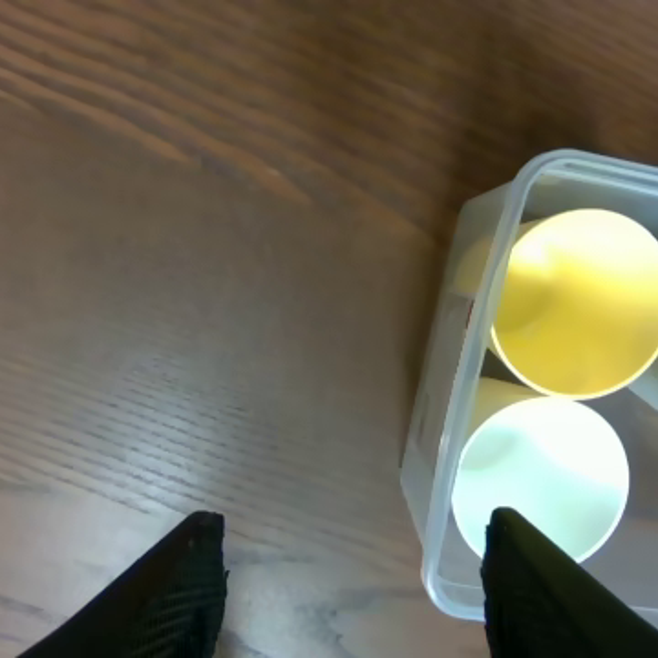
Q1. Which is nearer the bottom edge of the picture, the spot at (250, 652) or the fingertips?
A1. The spot at (250, 652).

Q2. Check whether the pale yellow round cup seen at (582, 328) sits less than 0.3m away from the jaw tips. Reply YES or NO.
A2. YES.

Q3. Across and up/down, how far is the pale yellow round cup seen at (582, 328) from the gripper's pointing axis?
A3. 0.113m to the right and 0.050m down.

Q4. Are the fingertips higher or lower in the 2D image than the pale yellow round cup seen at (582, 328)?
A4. Lower.

